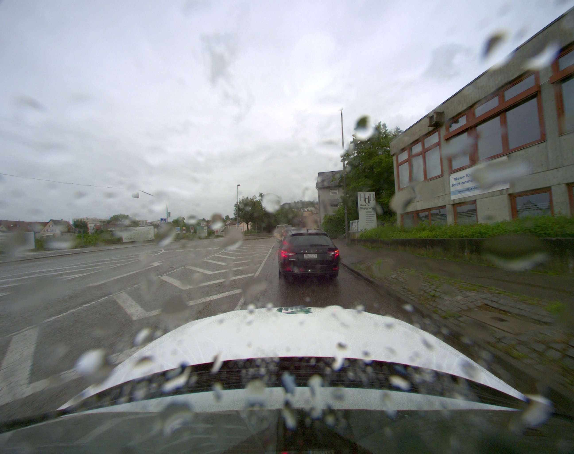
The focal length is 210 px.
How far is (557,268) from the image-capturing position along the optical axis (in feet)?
16.0

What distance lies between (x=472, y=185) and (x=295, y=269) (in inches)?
361

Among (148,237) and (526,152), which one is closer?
(526,152)

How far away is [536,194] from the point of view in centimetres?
835

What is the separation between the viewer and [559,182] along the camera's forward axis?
661 centimetres

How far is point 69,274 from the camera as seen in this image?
769 cm

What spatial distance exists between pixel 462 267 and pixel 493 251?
108cm

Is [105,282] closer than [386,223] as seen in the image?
Yes

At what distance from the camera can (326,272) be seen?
5.29m

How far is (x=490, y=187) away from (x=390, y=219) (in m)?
7.72

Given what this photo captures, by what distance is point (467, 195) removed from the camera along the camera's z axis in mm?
9493

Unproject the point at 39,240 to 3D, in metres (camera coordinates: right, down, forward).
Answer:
(-28.99, 1.71, 24.75)

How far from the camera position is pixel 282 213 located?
68054 millimetres

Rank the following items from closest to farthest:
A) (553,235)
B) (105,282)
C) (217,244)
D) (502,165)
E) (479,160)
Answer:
(553,235) → (105,282) → (502,165) → (479,160) → (217,244)

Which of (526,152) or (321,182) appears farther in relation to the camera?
(321,182)

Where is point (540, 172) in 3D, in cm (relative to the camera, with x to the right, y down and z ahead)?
(819, -171, 704)

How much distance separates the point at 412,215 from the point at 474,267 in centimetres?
878

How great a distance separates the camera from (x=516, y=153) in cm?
768

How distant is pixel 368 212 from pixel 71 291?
15.2 m

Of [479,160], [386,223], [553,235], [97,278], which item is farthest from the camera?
[386,223]

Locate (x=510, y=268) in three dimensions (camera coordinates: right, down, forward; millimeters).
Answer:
(5711, 1097, 5586)

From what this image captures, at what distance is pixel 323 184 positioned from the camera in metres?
33.4

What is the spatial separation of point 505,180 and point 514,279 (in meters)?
5.50
